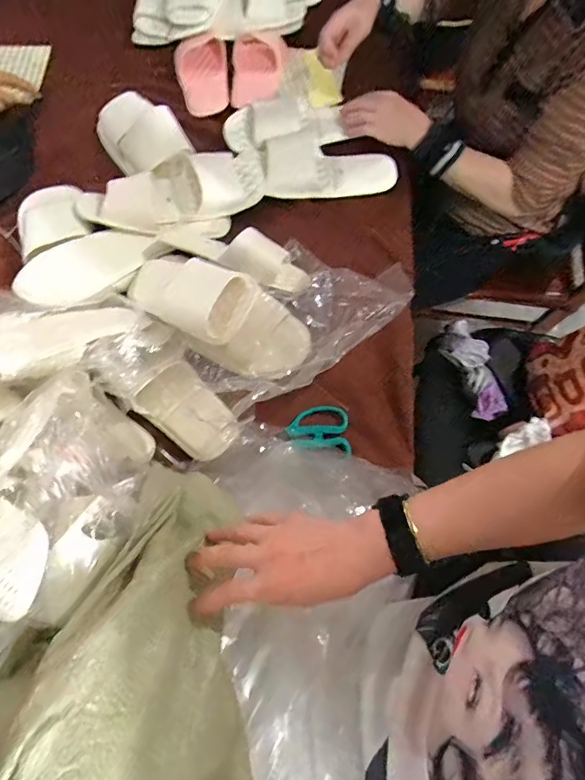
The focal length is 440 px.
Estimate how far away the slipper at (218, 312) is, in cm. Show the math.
Edge pixels: (152, 260), (294, 370)
True span parallel to the image plane ≈ 24.1 cm
Apparent span = √((294 - 152)² + (370 - 260)²) = 180 px
Depth = focal length · true span / apparent span = 440 · 24.1 / 180 = 58.9 cm
